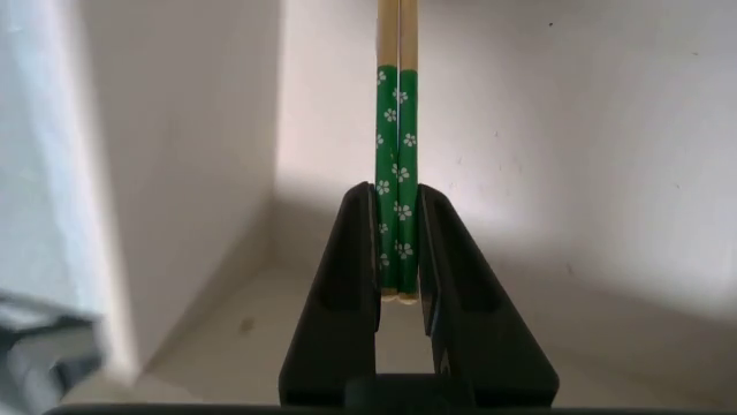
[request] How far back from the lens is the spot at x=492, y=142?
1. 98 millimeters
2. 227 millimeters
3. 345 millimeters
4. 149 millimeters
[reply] 2
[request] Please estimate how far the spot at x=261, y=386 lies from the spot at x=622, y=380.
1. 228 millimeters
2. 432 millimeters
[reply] 1
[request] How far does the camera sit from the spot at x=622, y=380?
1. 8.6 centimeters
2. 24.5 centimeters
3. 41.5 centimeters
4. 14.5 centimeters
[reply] 2
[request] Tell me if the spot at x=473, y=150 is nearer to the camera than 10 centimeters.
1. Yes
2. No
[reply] 2
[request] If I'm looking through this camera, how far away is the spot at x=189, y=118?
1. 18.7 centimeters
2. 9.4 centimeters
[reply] 1
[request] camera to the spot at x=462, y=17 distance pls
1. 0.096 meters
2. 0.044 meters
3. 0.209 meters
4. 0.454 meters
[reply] 3
